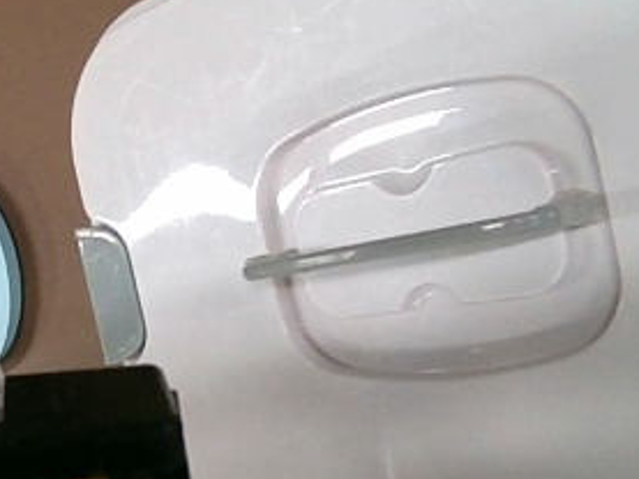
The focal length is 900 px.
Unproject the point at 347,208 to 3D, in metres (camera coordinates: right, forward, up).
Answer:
(0.009, 0.333, 0.011)

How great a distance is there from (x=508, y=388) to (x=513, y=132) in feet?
0.28

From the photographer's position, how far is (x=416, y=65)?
1.020ft

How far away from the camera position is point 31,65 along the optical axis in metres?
0.65

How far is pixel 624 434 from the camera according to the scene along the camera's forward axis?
0.29 metres

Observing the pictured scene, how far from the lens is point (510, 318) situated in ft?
1.01

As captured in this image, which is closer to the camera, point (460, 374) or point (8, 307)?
point (460, 374)

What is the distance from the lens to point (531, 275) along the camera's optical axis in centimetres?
30.1

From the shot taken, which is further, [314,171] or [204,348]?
[204,348]

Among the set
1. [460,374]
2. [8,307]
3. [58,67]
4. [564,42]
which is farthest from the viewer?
[8,307]

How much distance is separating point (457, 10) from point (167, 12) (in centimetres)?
12.3

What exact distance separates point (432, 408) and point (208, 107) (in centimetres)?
14.4

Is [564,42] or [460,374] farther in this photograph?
[460,374]

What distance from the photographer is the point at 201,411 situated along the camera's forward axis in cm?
38.5

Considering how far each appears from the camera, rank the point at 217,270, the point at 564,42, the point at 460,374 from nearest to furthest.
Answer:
1. the point at 564,42
2. the point at 460,374
3. the point at 217,270

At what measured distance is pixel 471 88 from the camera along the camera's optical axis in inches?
11.90

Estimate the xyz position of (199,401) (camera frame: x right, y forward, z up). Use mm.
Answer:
(-53, 385, -71)

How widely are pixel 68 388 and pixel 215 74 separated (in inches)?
9.13

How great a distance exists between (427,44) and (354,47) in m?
0.03

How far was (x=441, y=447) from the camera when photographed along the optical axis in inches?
12.95

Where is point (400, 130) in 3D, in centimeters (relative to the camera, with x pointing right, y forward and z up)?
(2.6, 31.7, 3.7)

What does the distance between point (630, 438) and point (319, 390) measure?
11.2 cm

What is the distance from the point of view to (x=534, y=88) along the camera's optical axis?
29.2cm
